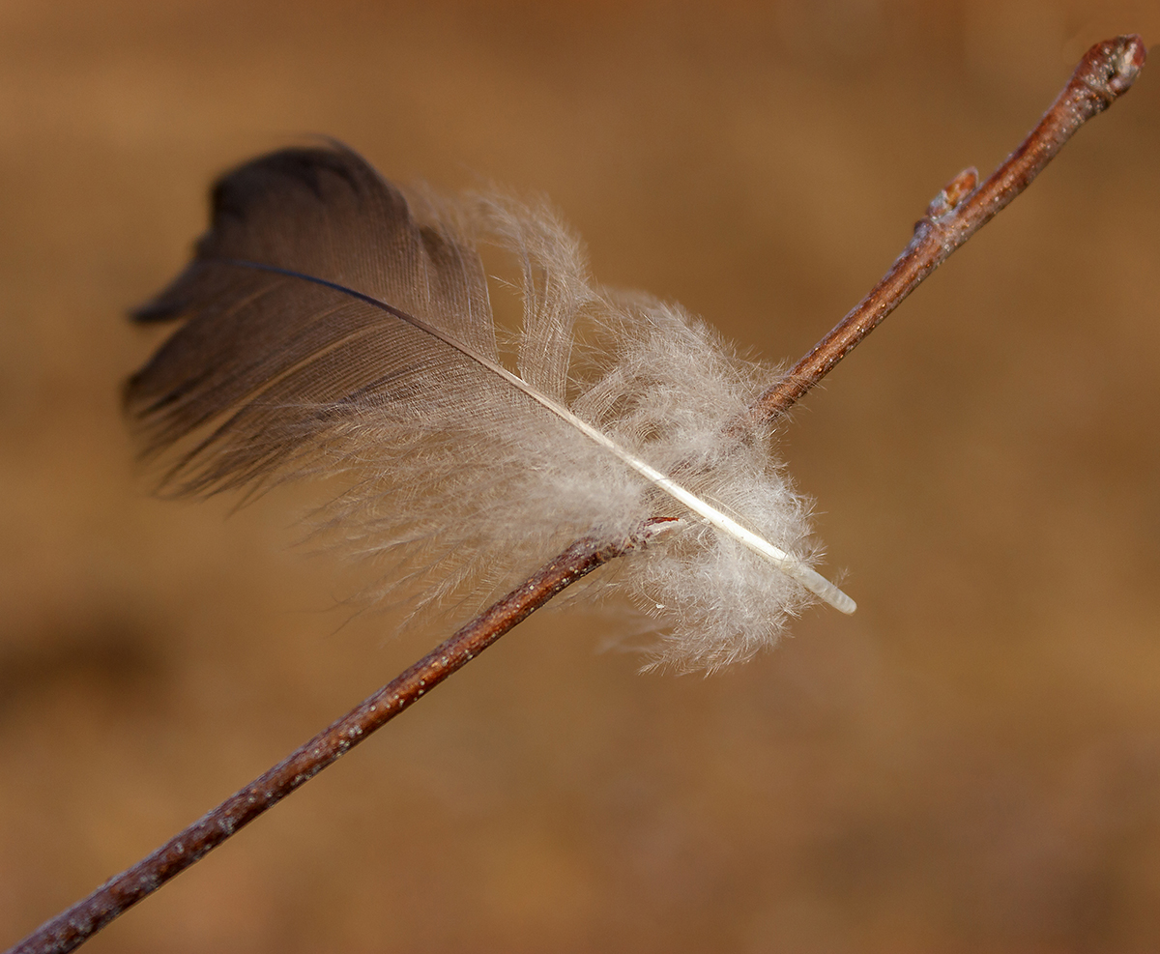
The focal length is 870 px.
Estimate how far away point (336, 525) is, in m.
0.057
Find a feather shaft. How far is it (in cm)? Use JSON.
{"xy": [601, 440], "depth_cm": 5.5}
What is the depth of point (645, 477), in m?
0.055
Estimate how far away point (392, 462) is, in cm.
5.5
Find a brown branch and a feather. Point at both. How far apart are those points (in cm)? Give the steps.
Brown branch: at (969, 213), depth ≈ 5.5 cm
Feather: at (451, 418), depth ≈ 5.5 cm
Gap in the image plane ≈ 3.5 cm
Depth gap = 5.5 − 5.5 = 0.0 cm
Distance = √(gap in the image plane² + depth gap²) = √(3.5² + 0.0²) = 3.5 cm
